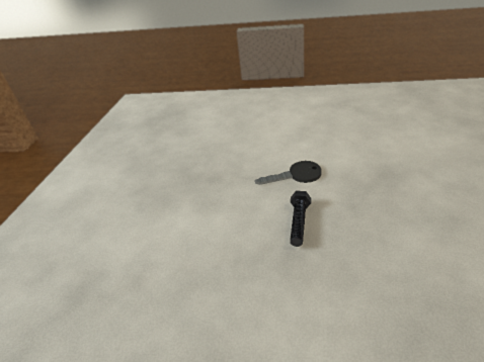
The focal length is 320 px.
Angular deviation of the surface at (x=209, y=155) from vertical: 90°
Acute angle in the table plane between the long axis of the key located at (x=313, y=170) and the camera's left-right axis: 20°
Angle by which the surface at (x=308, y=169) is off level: 1°
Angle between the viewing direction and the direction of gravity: 52°
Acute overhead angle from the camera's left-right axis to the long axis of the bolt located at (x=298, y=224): 78°
